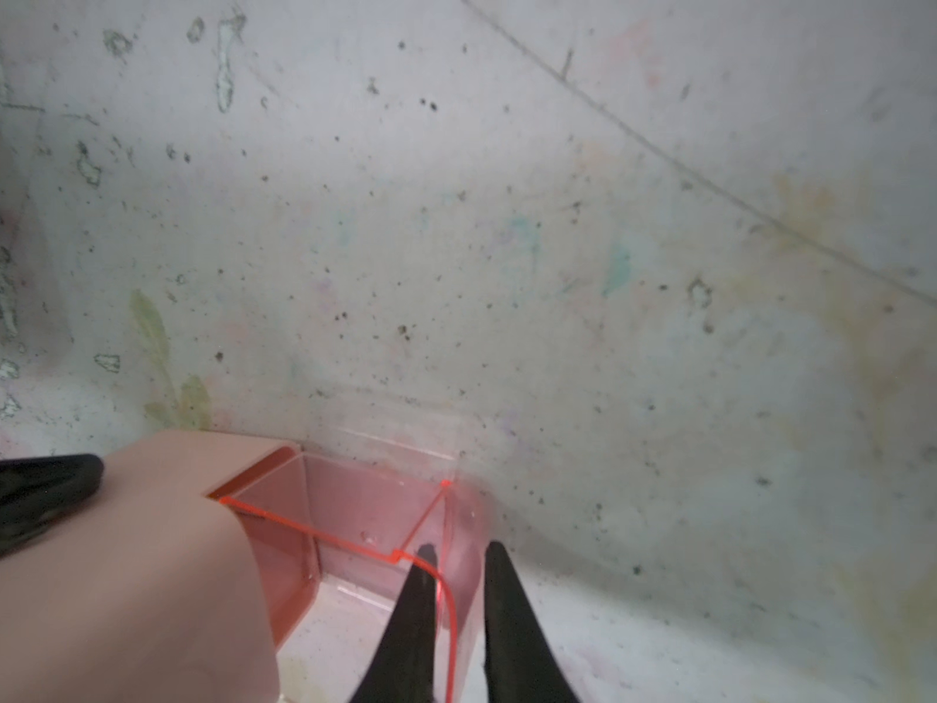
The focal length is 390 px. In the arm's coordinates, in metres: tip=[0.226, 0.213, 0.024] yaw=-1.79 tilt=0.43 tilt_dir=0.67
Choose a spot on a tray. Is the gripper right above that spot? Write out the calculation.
Tray: pixel (373, 512)
Going straight down, the gripper lands at: (473, 533)
Gap right in the picture ≈ -0.032 m
Gap up in the picture ≈ -0.001 m
Picture right, in the arm's axes = (cos(yaw), sin(yaw)) = (cos(-1.79), sin(-1.79)) = (-0.217, -0.976)
Picture up, in the arm's axes = (-sin(yaw), cos(yaw)) = (0.976, -0.217)
Move = gap right × picture right + gap up × picture up = -0.032 × (-0.217, -0.976) + (-0.001) × (0.976, -0.217) = (0.006, 0.031) m
New position = tip + move = (0.226, 0.213) + (0.006, 0.031) = (0.232, 0.244) m
Distance to move = √(0.006² + 0.031²) = 0.032 m
Lined up (within 0.02 m)? 0.032 ≥ 0.02, so no
